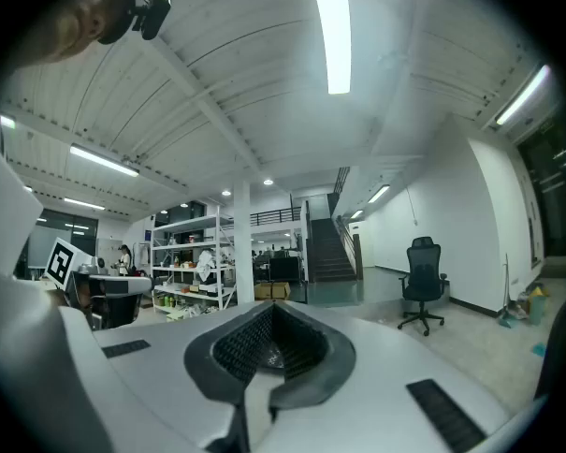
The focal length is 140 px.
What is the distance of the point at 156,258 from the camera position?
4715 mm

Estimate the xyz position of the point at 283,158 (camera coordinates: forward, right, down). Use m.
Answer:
(2.502, 0.008, -1.263)

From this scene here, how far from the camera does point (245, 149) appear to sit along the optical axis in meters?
2.001

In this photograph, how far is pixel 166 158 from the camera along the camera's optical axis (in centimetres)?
192.1

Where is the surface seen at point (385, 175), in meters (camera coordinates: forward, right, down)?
(3.119, 2.638, -1.319)

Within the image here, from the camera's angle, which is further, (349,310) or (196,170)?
(196,170)

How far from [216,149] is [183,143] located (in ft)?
1.737

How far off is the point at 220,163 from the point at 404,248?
4862mm

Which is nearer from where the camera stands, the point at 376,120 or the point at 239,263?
the point at 376,120

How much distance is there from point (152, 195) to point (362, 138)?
16.453 feet

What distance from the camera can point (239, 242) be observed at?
2.404m

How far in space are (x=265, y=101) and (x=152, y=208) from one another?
438.1 centimetres

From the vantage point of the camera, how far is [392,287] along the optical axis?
242.5cm

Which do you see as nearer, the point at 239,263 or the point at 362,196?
the point at 239,263

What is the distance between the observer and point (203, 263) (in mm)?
1963

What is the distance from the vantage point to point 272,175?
8.575ft

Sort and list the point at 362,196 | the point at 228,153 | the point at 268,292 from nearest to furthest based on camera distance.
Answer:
the point at 228,153 → the point at 268,292 → the point at 362,196

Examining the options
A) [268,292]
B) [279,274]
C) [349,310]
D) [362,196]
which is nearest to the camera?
[349,310]

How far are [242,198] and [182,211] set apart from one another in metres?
5.309

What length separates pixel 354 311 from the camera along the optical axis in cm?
189.3

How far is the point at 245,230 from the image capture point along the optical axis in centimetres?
251.8

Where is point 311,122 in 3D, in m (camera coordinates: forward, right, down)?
(1.712, 0.400, -1.445)

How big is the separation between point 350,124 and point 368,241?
482.9 centimetres
